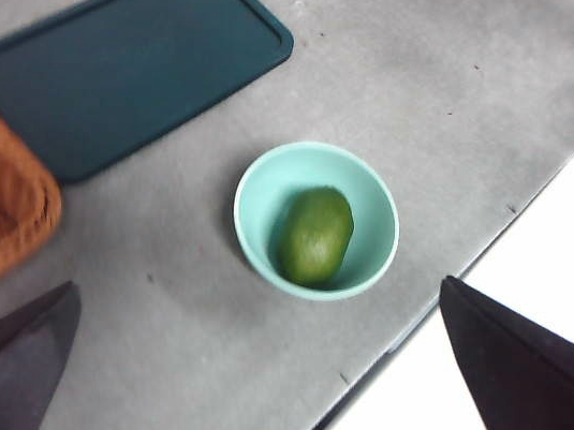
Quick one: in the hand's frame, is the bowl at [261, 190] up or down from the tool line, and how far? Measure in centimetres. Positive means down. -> 7.5
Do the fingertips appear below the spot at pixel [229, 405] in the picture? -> no
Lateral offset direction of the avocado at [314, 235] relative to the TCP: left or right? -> right
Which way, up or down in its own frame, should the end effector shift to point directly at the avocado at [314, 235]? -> down
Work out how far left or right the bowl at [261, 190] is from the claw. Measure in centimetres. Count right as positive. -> -0.2
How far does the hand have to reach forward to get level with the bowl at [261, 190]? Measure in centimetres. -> 25.2
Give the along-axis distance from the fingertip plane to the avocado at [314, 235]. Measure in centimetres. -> 20.9
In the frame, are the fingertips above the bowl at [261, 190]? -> no
